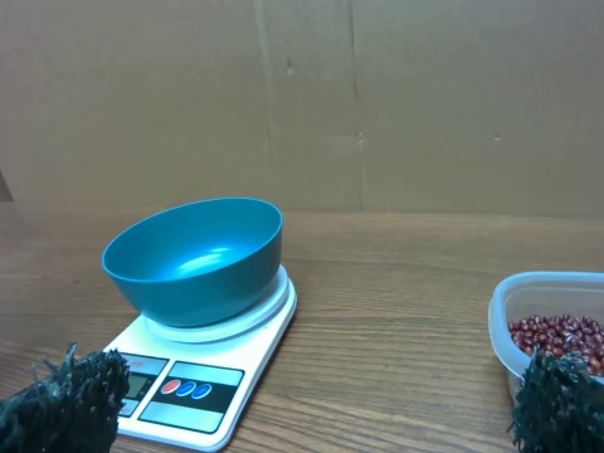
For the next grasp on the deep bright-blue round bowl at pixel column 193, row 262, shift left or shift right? left
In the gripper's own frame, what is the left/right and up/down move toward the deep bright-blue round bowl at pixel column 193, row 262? left: 152 millimeters, down: 156 millimeters
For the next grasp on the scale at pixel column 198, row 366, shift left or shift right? left
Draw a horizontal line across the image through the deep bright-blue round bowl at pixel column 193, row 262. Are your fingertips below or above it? below
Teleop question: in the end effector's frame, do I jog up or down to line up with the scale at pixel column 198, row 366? down
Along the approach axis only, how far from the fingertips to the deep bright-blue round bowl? 324 millimeters
